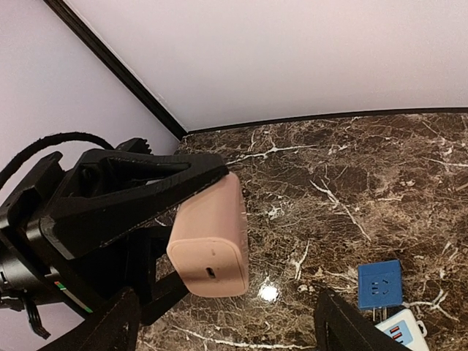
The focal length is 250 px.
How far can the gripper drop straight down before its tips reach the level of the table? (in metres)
0.312
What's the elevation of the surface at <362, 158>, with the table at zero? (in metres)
0.000
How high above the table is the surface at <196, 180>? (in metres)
0.339
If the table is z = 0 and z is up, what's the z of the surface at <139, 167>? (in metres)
0.347
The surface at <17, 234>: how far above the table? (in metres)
0.382
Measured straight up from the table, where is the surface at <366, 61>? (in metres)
0.116
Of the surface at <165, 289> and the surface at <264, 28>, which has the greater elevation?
surface at <165, 289>
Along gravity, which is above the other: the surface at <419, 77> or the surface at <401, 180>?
surface at <419, 77>
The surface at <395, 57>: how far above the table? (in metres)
0.117
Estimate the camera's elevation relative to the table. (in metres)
0.403
